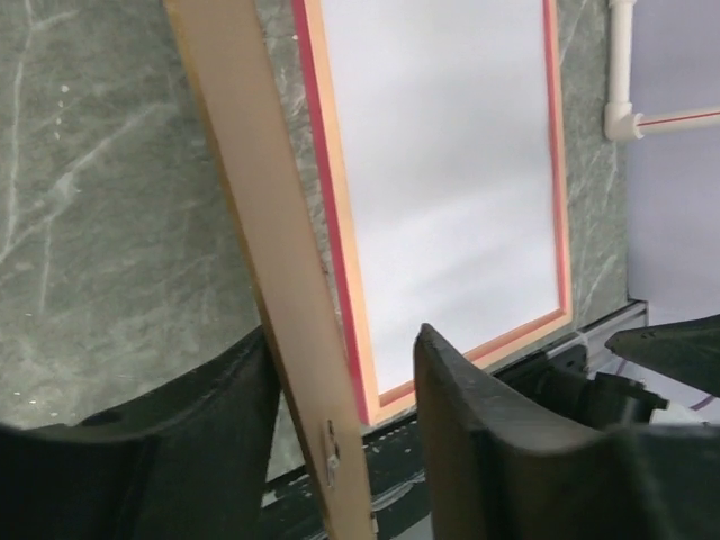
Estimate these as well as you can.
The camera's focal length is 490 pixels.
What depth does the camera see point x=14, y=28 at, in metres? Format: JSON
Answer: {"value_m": 0.288}
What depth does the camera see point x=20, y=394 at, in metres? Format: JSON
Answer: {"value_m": 0.308}
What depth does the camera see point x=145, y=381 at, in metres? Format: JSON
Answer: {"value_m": 0.351}
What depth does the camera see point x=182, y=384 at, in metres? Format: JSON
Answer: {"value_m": 0.094}
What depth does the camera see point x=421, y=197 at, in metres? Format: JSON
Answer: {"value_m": 0.483}
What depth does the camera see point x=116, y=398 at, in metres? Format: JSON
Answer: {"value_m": 0.341}
